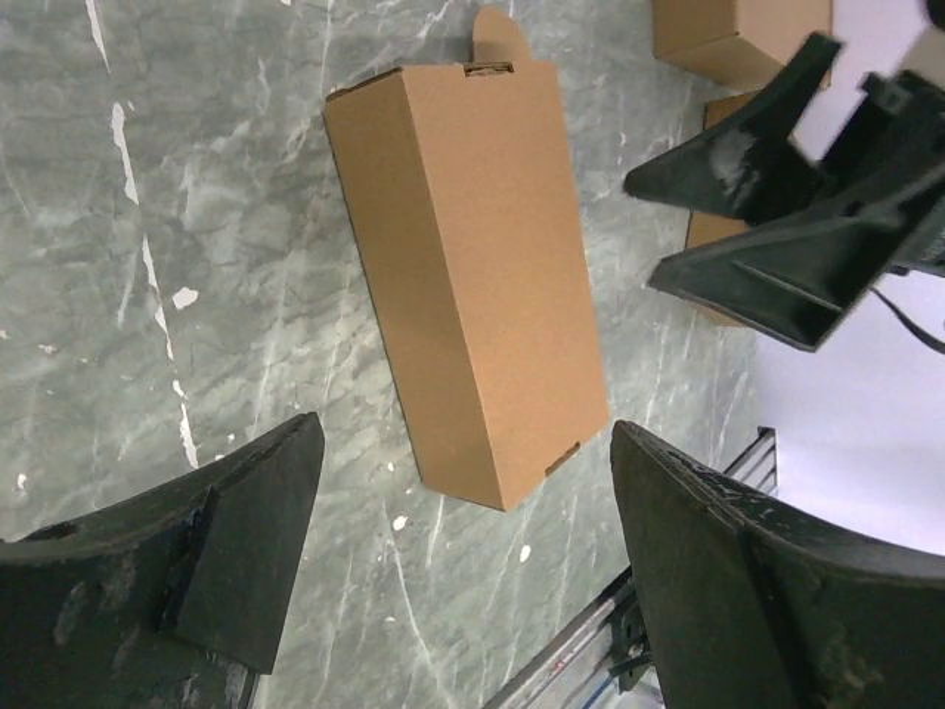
The overall length of the box seen at (454, 154) works out to 7.0 inches.
The box seen at (454, 154) measures 4.1 inches across.
